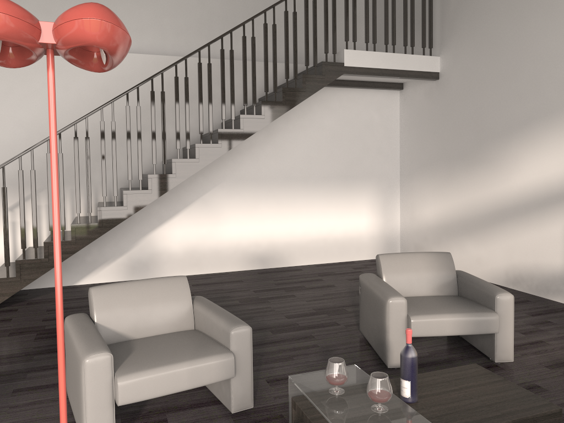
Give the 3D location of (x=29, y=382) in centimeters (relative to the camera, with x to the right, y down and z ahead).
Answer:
(-174, 131, 337)

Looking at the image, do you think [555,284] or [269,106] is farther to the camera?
[269,106]

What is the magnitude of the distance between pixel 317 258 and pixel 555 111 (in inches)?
148

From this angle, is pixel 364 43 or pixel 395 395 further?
pixel 364 43

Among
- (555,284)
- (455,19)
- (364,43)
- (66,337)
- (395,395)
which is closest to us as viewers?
(395,395)

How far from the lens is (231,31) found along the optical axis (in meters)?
5.84

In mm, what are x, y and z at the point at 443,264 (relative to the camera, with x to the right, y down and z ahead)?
(1366, 609, 4124)

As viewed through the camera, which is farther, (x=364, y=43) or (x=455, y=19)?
(x=364, y=43)

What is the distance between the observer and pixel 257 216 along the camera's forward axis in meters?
7.08

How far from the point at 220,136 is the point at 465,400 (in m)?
4.13

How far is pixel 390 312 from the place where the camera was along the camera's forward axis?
343 centimetres

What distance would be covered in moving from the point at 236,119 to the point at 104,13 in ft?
16.9

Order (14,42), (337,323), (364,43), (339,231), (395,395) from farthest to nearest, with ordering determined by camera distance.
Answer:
(364,43)
(339,231)
(337,323)
(395,395)
(14,42)

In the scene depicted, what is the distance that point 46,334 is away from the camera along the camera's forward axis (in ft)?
14.3

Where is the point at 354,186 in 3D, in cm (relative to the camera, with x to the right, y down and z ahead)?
(114, -9, 761)

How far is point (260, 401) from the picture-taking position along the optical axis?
120 inches

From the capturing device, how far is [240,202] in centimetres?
699

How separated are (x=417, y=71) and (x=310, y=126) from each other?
1.70 metres

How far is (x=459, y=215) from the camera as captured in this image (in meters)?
6.58

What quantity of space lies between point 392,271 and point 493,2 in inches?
152

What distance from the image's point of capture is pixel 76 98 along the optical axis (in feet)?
20.3

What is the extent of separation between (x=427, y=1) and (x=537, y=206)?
3.45 m

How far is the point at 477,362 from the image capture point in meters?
3.60
